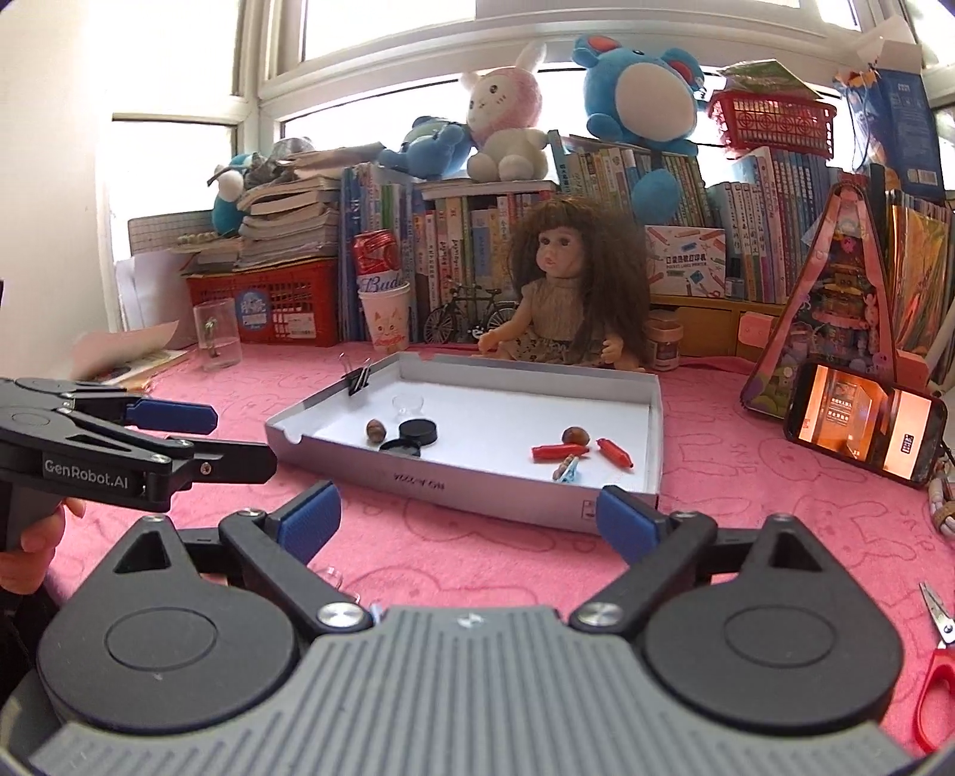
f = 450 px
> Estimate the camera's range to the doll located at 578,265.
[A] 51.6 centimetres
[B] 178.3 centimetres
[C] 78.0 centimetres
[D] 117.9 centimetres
[A]
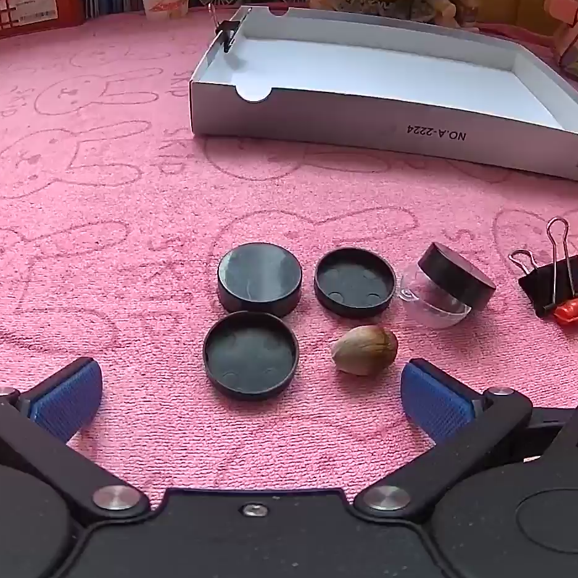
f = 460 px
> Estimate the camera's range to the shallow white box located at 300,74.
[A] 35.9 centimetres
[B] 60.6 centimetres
[A]
